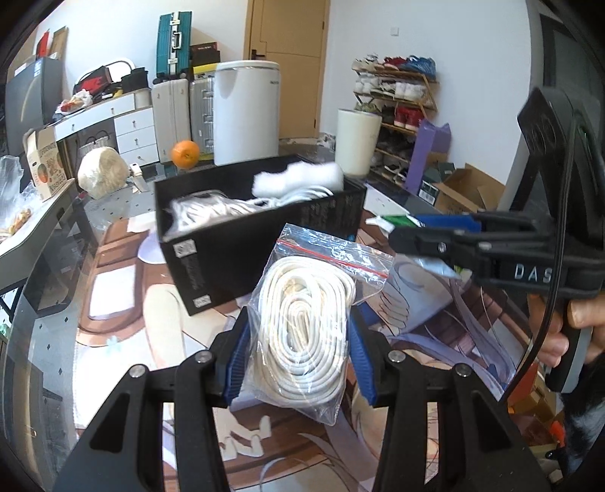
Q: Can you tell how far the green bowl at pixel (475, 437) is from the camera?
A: I'd need a view that shows the green bowl, and this one doesn't.
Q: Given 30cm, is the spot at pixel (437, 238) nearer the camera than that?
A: Yes.
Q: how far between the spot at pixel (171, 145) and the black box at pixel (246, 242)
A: Approximately 190.9cm.
